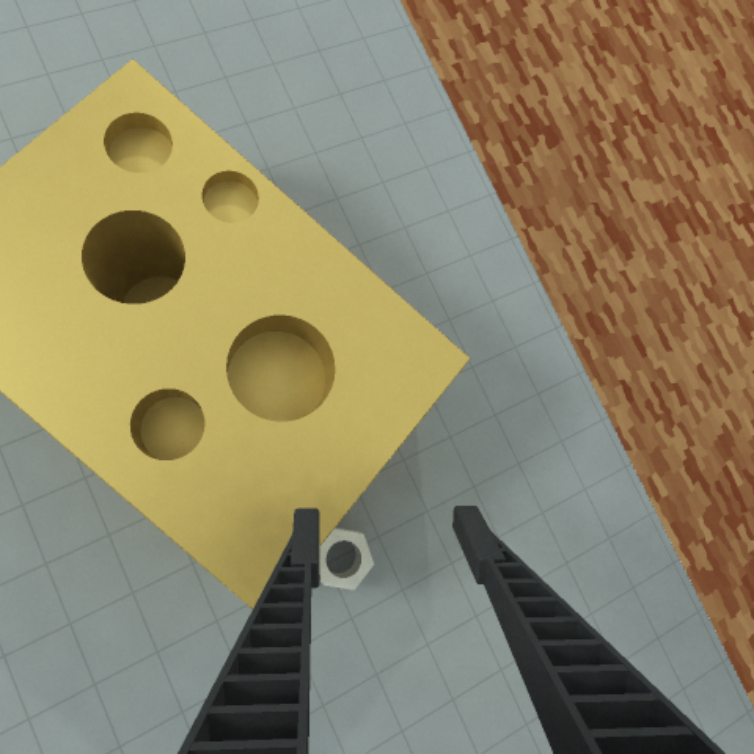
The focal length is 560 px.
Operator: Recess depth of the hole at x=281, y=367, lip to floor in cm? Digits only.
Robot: 2.5
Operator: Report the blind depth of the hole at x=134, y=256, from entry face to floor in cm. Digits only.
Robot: 7.2
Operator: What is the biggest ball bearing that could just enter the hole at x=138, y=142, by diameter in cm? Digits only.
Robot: 2.5
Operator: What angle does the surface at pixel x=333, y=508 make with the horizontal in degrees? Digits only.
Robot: 0
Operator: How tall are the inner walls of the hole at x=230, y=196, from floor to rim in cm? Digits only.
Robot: 0.7
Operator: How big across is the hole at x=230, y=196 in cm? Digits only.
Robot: 2.2
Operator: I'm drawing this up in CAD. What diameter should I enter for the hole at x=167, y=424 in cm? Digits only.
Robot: 2.5
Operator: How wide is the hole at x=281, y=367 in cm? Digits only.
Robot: 4.0
